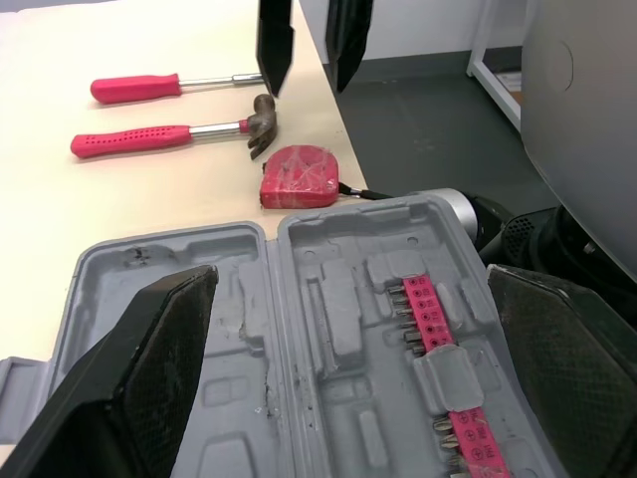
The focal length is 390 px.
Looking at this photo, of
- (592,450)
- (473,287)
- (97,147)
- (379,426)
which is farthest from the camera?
(97,147)

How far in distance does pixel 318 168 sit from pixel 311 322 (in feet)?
0.407

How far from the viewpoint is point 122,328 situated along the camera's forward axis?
0.064m

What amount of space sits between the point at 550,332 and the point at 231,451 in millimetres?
158

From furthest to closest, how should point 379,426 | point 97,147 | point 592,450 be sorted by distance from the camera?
point 97,147
point 379,426
point 592,450

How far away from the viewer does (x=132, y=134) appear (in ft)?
1.090

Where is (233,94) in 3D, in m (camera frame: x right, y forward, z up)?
(-0.092, 0.398, 0.150)

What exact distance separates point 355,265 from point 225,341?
0.293 ft

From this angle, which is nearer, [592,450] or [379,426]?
[592,450]

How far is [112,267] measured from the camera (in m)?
0.250

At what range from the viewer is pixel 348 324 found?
0.701ft

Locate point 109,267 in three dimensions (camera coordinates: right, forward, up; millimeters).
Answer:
(-137, 249, -17)

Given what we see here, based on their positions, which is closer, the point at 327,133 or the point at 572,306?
the point at 572,306

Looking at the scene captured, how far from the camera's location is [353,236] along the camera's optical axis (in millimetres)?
262

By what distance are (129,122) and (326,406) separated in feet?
1.055

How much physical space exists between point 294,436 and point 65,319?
14.1cm

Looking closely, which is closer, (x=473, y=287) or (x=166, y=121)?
(x=473, y=287)

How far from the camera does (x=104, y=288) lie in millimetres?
240

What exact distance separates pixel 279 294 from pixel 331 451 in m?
0.086

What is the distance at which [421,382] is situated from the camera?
0.646ft

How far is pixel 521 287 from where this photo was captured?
0.086 meters

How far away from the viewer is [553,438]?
75 millimetres

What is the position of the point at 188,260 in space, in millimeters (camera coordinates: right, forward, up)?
(-87, 253, -12)
